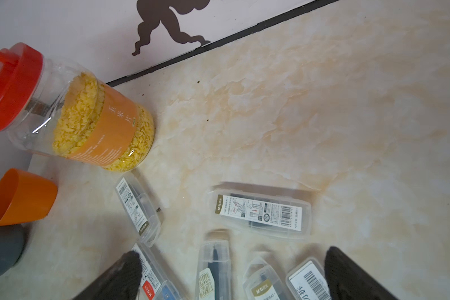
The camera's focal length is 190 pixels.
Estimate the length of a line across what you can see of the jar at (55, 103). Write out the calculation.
Real size ≈ 13.4 cm
Edges: (38, 153), (71, 61)
Apparent size = √((71 - 38)² + (153 - 61)²) = 98 px
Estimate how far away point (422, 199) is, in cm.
19.6
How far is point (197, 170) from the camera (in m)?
0.32
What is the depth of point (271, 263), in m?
0.23
